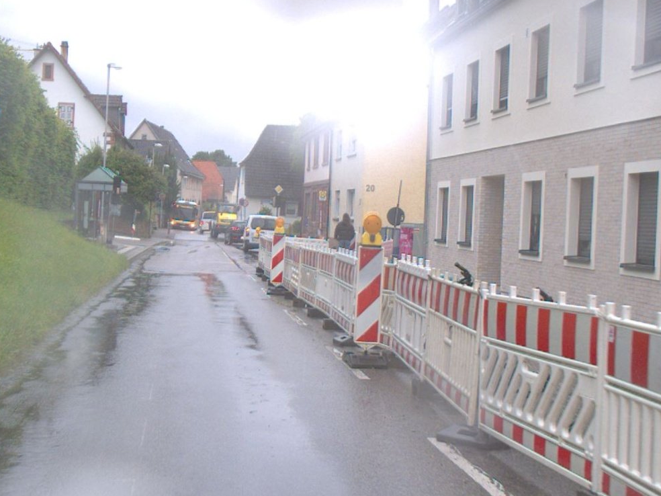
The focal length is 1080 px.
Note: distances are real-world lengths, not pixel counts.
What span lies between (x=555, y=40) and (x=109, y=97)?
55270mm

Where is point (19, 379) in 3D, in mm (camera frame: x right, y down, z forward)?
(-3461, 1394, 11835)

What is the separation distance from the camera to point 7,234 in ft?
72.7

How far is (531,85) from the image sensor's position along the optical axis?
2230cm

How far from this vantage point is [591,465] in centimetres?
622

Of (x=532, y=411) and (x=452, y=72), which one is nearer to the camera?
(x=532, y=411)

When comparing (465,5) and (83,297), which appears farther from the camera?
(465,5)

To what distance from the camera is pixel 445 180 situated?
29.3m

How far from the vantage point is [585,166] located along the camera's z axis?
19.2 metres

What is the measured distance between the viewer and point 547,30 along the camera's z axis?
21.9 metres

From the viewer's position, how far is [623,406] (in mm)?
5841

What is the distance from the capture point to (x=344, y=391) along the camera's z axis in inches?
405

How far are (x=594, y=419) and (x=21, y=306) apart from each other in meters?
8.80

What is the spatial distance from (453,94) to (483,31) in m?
2.70

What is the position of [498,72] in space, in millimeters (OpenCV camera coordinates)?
(3753, -3759, 24769)

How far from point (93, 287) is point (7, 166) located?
454 inches

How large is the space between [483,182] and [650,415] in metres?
20.2

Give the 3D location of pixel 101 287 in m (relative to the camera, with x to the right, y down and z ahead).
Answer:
(-4.94, 0.82, 23.09)

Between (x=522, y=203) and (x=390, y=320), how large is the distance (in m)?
10.8

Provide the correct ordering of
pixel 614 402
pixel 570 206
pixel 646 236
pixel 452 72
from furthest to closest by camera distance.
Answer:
1. pixel 452 72
2. pixel 570 206
3. pixel 646 236
4. pixel 614 402

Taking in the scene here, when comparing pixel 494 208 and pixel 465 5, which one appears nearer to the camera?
pixel 494 208

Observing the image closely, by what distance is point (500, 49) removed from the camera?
24611 mm

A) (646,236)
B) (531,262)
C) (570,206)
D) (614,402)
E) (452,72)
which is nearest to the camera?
(614,402)
